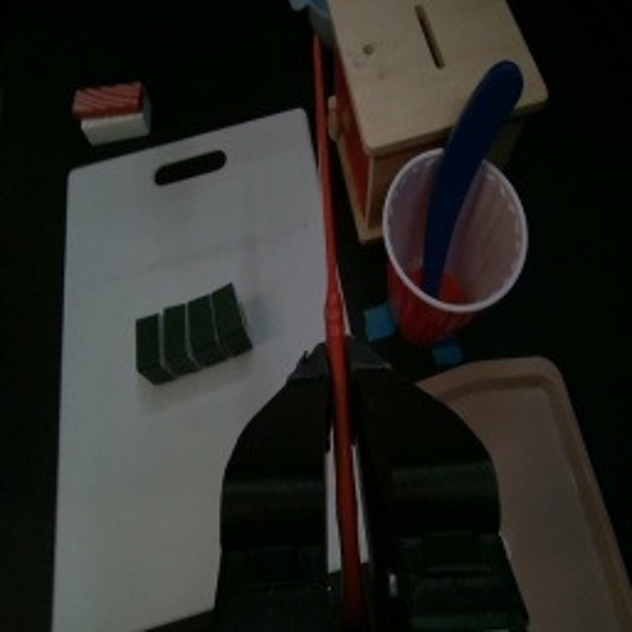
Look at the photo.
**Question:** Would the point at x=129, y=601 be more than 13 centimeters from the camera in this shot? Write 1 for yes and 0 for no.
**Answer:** 1

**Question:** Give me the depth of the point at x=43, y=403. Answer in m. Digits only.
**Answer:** 0.341

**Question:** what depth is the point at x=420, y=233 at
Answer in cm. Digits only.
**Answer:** 33.1

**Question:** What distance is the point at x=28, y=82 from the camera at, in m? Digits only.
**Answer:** 0.465

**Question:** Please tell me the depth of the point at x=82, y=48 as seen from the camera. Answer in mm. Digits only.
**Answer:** 482

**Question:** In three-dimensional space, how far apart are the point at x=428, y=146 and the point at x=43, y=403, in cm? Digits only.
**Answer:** 37.0

